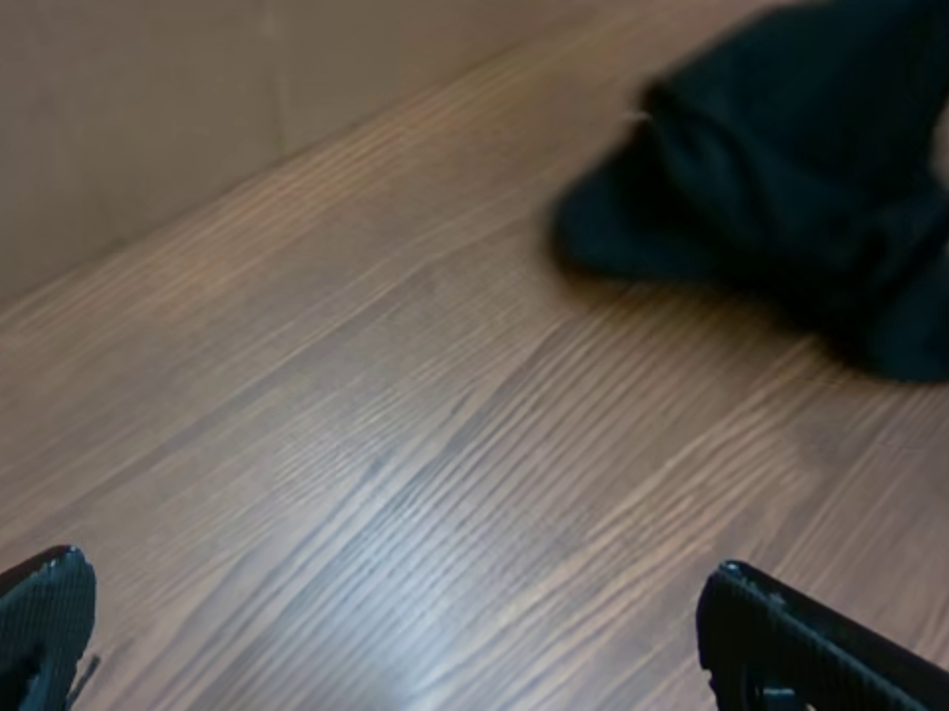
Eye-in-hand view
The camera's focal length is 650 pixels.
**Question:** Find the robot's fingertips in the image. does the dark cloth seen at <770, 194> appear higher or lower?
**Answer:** Higher.

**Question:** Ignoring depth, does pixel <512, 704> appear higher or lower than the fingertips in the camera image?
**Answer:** Lower.

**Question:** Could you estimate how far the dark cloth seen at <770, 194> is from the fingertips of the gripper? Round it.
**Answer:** 39 cm.

